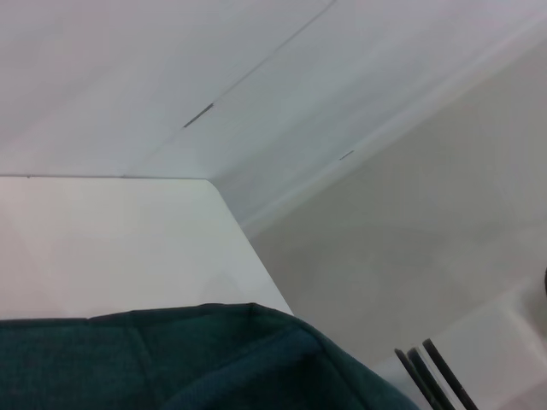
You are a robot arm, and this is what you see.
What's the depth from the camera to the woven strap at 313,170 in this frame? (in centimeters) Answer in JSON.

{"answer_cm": null}

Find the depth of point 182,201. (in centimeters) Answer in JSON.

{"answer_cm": 73.4}

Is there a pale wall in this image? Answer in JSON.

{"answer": true}

